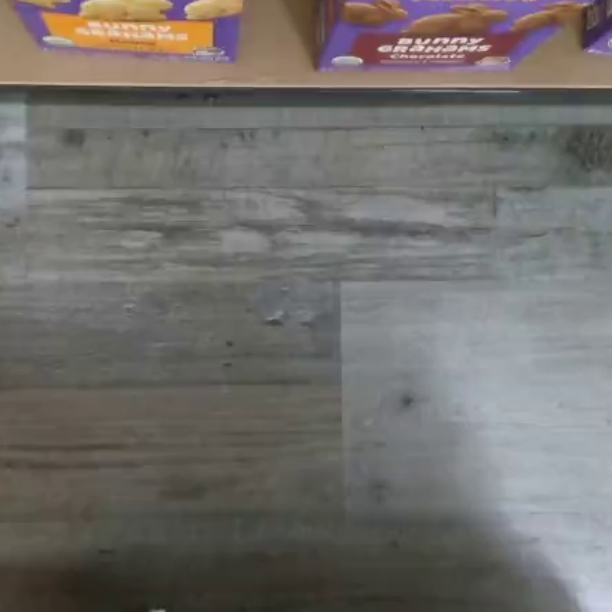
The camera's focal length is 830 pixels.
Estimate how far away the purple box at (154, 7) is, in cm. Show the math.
Actual size: about 13.6 cm
Endpoints: (15, 7), (241, 7)
Size in the image = 241 - 15 = 226 px
Depth = focal length * actual size / size in the image = 830 * 13.6 / 226 = 49.9 cm
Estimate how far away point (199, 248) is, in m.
0.657
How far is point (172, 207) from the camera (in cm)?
65.7
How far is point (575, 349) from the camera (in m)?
0.663
